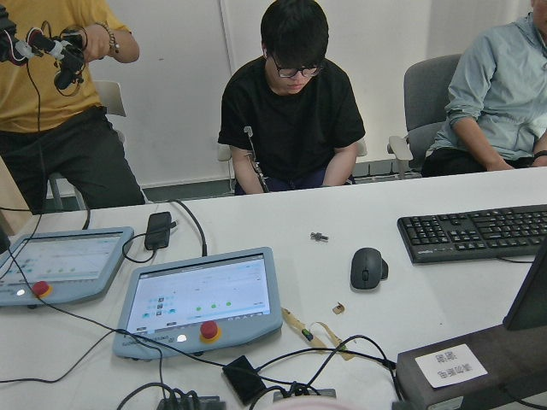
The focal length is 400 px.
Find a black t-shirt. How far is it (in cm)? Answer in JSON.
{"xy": [299, 128], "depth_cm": 134.6}
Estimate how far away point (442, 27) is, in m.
2.01
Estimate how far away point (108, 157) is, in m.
1.29
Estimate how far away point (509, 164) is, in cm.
149.2
